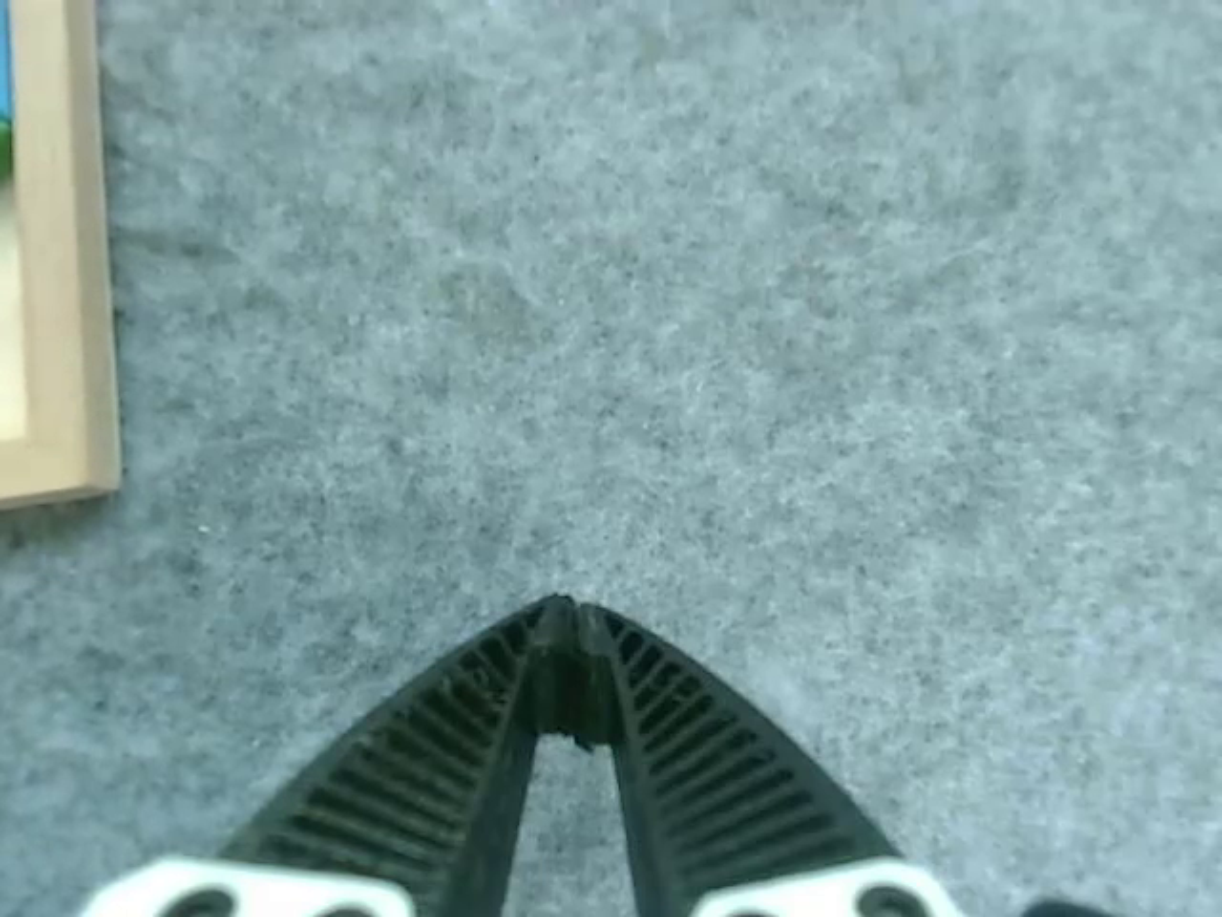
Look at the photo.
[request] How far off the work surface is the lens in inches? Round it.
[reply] About 5 inches.
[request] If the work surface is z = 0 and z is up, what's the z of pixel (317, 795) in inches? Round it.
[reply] About 2 inches.
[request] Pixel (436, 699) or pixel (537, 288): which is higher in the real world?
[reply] Pixel (436, 699).
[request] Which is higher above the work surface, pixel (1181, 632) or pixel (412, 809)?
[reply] Pixel (412, 809).
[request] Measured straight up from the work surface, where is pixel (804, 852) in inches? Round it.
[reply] About 2 inches.
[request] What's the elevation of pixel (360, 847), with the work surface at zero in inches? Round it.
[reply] About 2 inches.
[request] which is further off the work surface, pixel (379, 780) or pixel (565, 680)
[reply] Pixel (379, 780).
